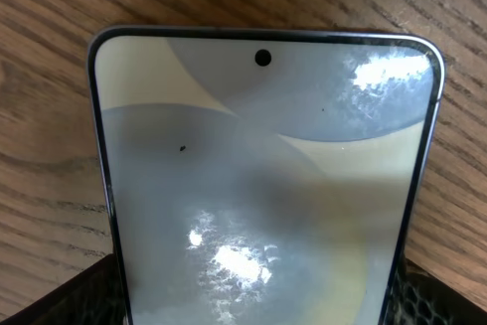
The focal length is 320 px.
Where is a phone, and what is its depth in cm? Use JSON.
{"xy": [262, 178], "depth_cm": 7.3}
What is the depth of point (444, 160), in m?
0.08
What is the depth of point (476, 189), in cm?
8.7
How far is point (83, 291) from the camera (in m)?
0.07
